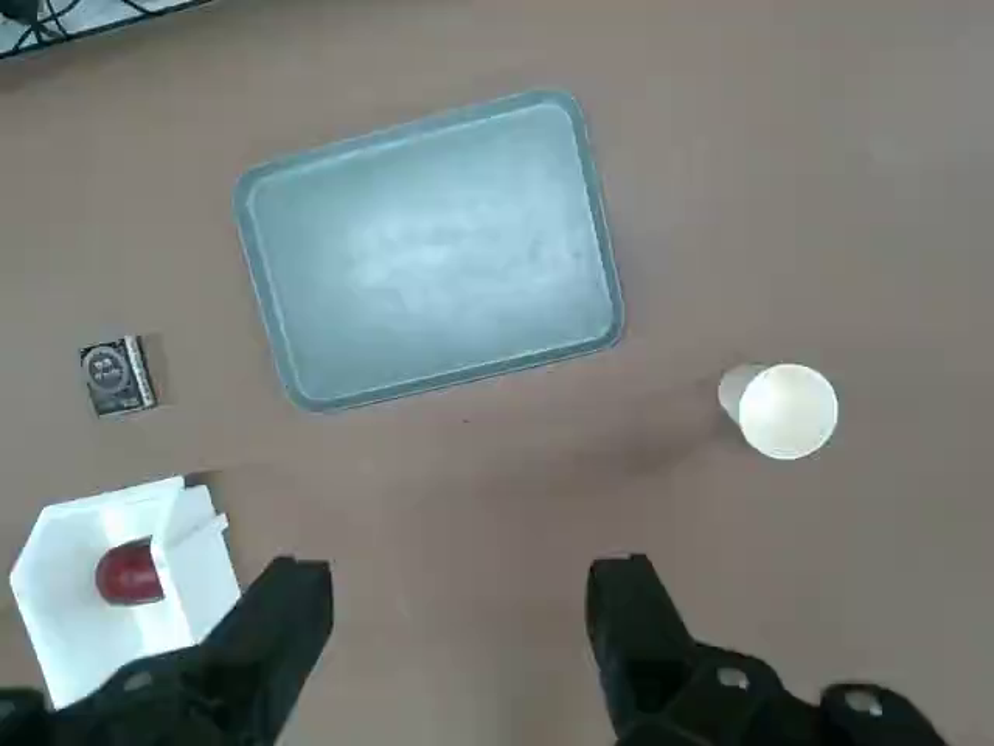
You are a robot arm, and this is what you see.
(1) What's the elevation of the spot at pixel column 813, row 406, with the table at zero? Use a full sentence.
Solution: Measured up from the table, the spot at pixel column 813, row 406 is at 10.4 cm.
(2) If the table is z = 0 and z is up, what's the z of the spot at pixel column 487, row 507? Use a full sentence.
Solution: Measured up from the table, the spot at pixel column 487, row 507 is at 0.0 cm.
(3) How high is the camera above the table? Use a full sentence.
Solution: The lens's height over the table is 59.7 cm.
